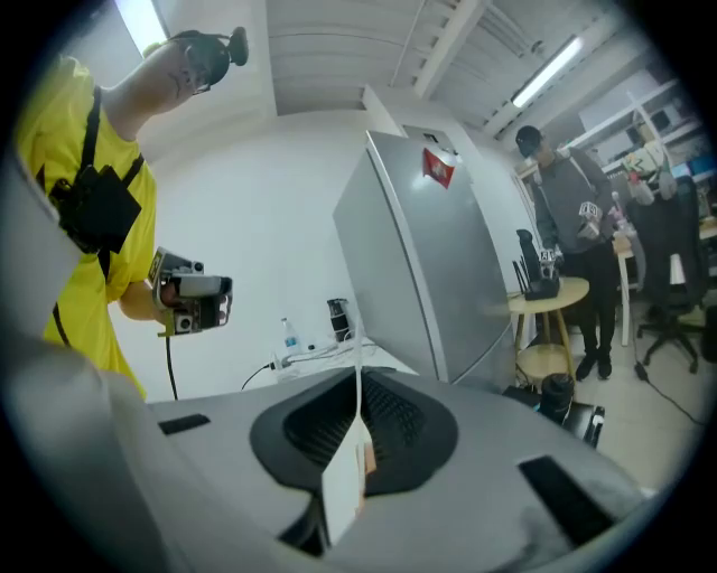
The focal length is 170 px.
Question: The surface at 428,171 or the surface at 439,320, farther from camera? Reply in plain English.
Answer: It would be the surface at 428,171.

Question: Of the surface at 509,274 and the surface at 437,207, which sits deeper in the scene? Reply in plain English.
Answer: The surface at 509,274 is further away.

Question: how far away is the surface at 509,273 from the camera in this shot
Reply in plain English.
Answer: That's 1156 millimetres.

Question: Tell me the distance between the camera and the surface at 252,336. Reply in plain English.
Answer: Maybe 879 millimetres.

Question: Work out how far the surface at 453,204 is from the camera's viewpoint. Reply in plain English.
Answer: The camera is 553 millimetres from the surface at 453,204.

